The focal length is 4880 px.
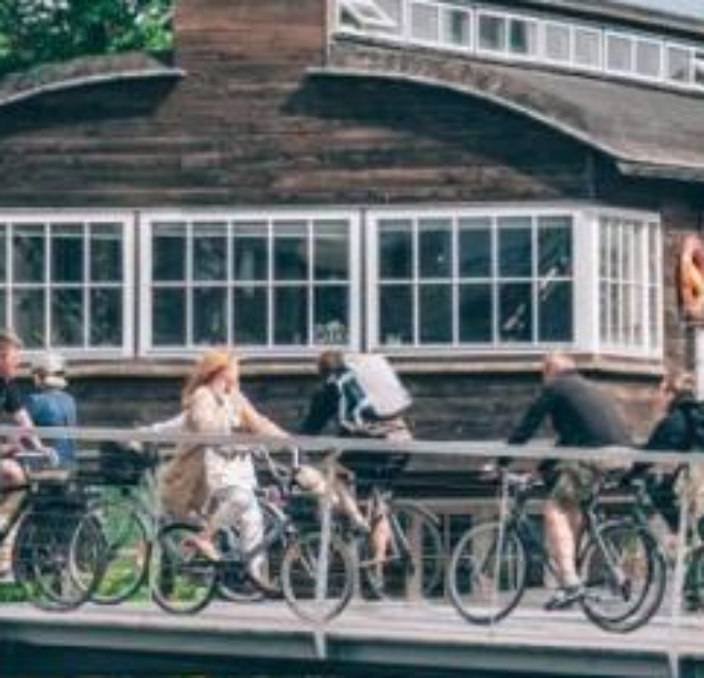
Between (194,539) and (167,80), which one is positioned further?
(167,80)

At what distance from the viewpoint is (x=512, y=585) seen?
41.4 meters

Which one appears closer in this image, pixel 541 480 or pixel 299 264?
pixel 541 480

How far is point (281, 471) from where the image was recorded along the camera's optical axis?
42768mm

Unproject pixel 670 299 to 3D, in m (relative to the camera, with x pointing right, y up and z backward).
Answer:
(4.56, 0.56, -69.95)

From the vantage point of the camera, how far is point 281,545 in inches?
1662

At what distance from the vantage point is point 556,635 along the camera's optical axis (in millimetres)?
40838

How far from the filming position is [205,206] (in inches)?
2745

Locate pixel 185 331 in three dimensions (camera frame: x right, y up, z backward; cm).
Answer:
(-236, 10, -6933)

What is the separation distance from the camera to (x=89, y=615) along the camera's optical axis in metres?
42.7

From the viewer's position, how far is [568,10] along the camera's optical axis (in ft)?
246

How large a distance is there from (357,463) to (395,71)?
85.5 ft

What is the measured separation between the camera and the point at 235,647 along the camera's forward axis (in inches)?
1648

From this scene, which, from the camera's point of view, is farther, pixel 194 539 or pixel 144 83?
pixel 144 83

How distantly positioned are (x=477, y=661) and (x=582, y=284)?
87.9 ft

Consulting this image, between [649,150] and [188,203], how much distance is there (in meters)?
6.64

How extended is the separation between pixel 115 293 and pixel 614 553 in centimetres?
2953

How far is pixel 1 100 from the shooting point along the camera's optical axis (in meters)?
70.6

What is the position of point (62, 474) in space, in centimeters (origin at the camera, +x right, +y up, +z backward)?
(-255, -120, -4308)

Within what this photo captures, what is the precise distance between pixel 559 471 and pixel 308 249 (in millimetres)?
27907

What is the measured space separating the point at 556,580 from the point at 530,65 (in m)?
33.6
